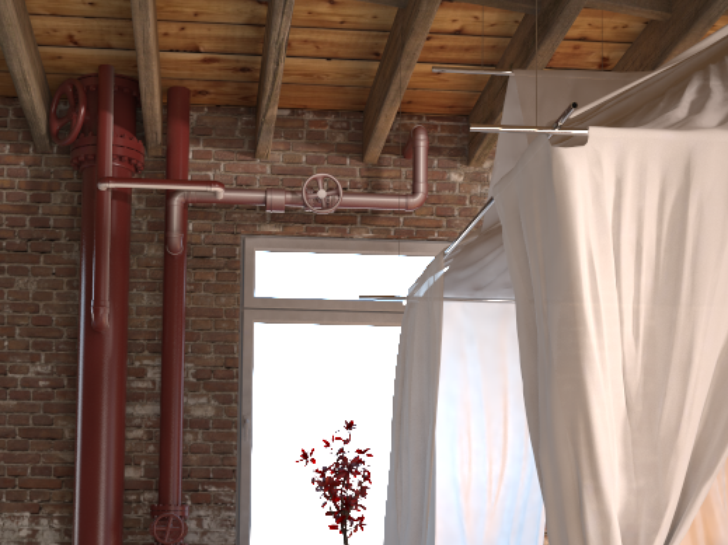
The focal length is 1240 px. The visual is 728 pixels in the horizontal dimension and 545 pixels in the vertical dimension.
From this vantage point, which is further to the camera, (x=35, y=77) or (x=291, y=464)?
(x=291, y=464)

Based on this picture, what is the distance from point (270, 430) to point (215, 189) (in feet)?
4.41

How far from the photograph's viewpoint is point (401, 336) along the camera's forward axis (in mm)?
5357

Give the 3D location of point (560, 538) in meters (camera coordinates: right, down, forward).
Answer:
(0.52, 0.69, 3.20)

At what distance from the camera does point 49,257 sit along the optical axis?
660 centimetres

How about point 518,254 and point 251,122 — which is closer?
point 518,254

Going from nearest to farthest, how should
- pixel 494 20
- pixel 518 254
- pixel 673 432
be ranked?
pixel 673 432 → pixel 518 254 → pixel 494 20

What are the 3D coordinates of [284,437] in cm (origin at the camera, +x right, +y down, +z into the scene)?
(-43, 89, 665)

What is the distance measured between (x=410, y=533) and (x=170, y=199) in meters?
2.33

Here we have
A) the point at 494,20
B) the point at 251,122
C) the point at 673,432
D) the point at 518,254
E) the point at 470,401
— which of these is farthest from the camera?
the point at 251,122

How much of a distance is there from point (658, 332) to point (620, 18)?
3.03 metres

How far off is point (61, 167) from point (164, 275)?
870mm

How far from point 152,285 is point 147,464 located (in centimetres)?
96

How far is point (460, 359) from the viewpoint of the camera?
5466 mm

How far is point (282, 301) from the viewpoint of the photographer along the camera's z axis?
6788 mm

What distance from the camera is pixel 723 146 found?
3.36 metres

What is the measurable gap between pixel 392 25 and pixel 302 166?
1.14m

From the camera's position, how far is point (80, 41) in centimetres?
613

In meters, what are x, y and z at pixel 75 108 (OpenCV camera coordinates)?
(-1.48, -0.83, 6.43)

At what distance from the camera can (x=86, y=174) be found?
645cm

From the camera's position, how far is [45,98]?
6479mm

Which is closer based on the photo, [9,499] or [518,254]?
[518,254]

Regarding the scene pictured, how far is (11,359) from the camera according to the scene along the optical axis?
6.46 metres
